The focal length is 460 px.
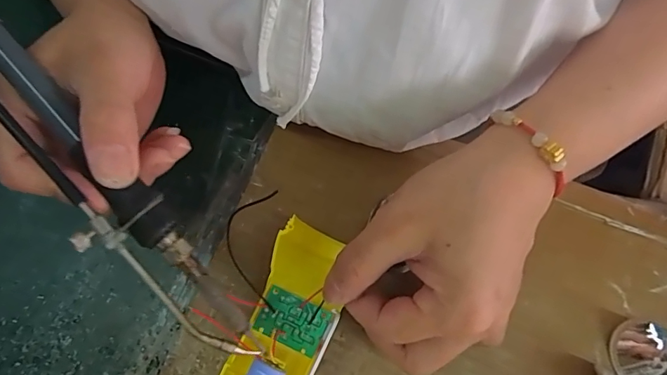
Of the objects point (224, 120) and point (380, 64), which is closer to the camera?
point (380, 64)

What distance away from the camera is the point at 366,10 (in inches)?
7.54

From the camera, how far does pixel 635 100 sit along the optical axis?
212 millimetres

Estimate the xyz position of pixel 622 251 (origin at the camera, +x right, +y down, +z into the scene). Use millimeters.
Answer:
(163, 37, 288)

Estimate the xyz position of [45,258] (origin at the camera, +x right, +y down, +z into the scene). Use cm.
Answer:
(-17.4, 4.3, 25.6)

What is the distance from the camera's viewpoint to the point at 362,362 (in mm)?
257

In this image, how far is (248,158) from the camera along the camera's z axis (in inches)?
11.39

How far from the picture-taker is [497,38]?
0.681ft

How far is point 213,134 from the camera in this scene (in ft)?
0.952

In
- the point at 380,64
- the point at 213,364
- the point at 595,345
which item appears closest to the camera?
the point at 380,64

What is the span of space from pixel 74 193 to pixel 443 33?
16.3 centimetres

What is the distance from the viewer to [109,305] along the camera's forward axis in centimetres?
25.4

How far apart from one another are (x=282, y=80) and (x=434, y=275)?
11.3 centimetres

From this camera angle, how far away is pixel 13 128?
0.561 ft

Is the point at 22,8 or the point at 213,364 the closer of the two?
the point at 213,364

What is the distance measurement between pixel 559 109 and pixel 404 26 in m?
0.073

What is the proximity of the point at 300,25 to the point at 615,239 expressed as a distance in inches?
8.72

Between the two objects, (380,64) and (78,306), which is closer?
(380,64)

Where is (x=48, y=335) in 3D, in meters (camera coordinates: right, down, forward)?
(-0.164, 0.085, 0.242)

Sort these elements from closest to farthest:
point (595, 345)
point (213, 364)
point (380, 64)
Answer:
point (380, 64)
point (213, 364)
point (595, 345)

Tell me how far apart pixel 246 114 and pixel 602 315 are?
240mm

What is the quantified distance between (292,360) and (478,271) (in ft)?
0.335

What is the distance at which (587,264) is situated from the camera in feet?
0.942
